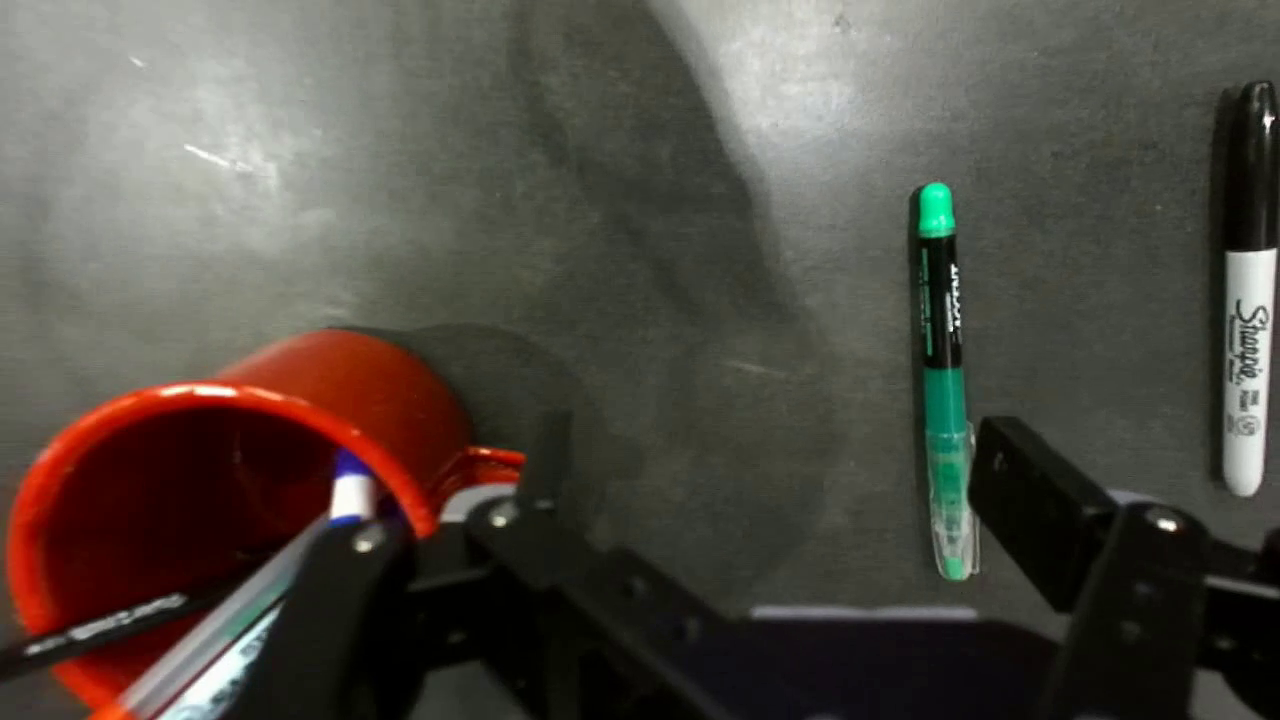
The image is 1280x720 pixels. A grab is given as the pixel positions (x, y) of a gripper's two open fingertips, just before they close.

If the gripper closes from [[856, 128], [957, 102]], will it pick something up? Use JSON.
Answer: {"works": false, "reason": "misses"}

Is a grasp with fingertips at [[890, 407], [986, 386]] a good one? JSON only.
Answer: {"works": true}

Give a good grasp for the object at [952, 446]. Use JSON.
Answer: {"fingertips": [[886, 403], [989, 382]]}

